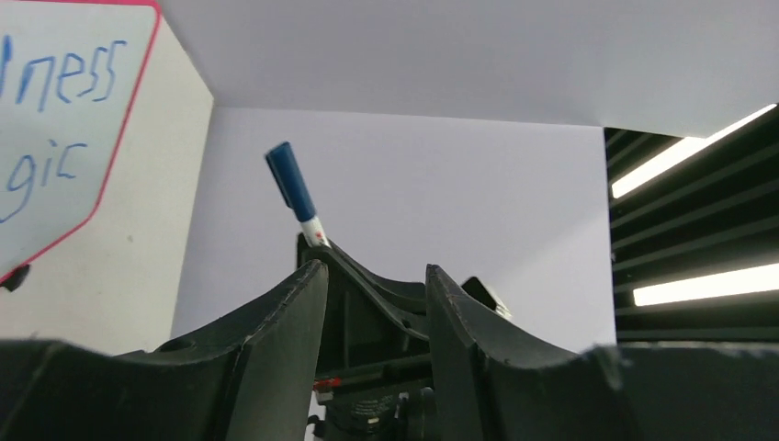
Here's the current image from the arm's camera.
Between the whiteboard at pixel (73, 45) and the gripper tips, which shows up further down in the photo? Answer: The gripper tips
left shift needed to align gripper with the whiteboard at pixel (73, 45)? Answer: Yes
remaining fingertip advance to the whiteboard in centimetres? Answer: 20.9
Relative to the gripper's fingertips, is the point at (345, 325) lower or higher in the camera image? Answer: Lower
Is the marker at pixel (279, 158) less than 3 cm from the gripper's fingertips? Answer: No
